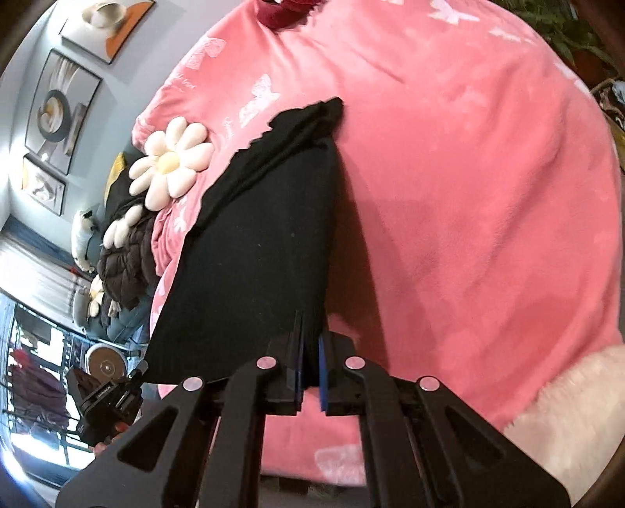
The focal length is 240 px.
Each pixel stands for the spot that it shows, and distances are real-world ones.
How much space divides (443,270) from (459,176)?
111mm

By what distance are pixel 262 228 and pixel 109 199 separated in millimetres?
1377

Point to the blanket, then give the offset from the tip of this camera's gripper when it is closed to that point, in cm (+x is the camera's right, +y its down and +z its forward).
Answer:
(469, 196), offset (16.1, -9.7, 7.4)

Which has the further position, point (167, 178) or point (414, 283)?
point (167, 178)

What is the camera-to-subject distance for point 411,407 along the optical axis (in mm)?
61

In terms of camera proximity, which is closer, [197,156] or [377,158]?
[377,158]

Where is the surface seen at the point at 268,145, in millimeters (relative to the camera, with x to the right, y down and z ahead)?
(-82, -207, 415)

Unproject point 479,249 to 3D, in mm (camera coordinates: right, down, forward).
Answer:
(153, -5, 180)

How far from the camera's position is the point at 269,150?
403mm

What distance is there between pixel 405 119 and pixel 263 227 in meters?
0.268

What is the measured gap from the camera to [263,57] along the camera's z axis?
774 mm

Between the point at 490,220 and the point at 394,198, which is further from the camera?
the point at 394,198

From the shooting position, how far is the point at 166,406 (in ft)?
0.172

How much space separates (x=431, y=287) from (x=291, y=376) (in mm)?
168

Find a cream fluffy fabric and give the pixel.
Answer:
[566,415]

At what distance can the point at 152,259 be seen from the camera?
0.909 m

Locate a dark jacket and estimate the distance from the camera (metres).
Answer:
(125, 261), 0.922 metres

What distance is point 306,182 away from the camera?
328mm

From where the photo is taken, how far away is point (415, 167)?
0.837 ft

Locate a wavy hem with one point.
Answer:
[297, 117]

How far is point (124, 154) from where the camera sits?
114.8cm
